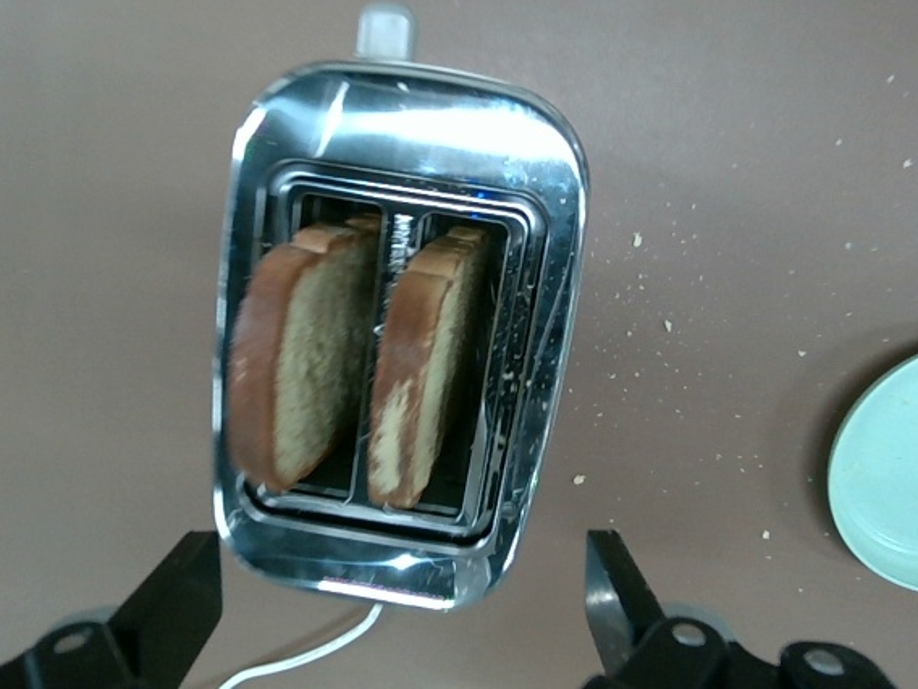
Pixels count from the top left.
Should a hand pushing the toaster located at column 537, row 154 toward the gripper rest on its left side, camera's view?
No
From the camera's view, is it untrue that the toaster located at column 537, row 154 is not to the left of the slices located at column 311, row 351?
No
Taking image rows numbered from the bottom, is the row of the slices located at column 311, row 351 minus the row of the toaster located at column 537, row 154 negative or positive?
Negative
